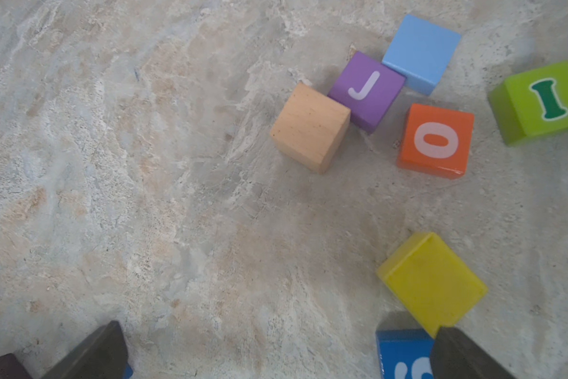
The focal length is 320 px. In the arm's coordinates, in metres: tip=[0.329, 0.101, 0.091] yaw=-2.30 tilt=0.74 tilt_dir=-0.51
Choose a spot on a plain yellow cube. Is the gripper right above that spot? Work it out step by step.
Plain yellow cube: pixel (429, 278)
Where the gripper would land: (306, 299)
Gap right in the image ≈ 0.056 m
Gap up in the image ≈ 0.014 m
Image right, in the arm's axes = (cos(yaw), sin(yaw)) = (cos(-2.30), sin(-2.30)) = (-0.666, -0.746)
Image up, in the arm's axes = (-sin(yaw), cos(yaw)) = (0.746, -0.666)
Move = gap right × image right + gap up × image up = 0.056 × (-0.666, -0.746) + 0.014 × (0.746, -0.666) = (-0.027, -0.051) m
Target = tip + move = (0.329, 0.101) + (-0.027, -0.051) = (0.302, 0.050) m
Length of the move = √((-0.027)² + (-0.051)²) = 0.058 m
Lined up (within 0.02 m)? 0.058 ≥ 0.02, so no
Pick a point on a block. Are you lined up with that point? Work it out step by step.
Block: pixel (423, 46)
Where the gripper would land: (306, 299)
Gap right in the image ≈ 0.066 m
Gap up in the image ≈ 0.120 m
Image right, in the arm's axes = (cos(yaw), sin(yaw)) = (cos(-2.30), sin(-2.30)) = (-0.666, -0.746)
Image up, in the arm's axes = (-sin(yaw), cos(yaw)) = (0.746, -0.666)
Move = gap right × image right + gap up × image up = 0.066 × (-0.666, -0.746) + 0.120 × (0.746, -0.666) = (0.046, -0.129) m
Target = tip + move = (0.329, 0.101) + (0.046, -0.129) = (0.375, -0.028) m
Length of the move = √(0.046² + (-0.129)²) = 0.137 m
Lined up (within 0.02 m)? 0.137 ≥ 0.02, so no
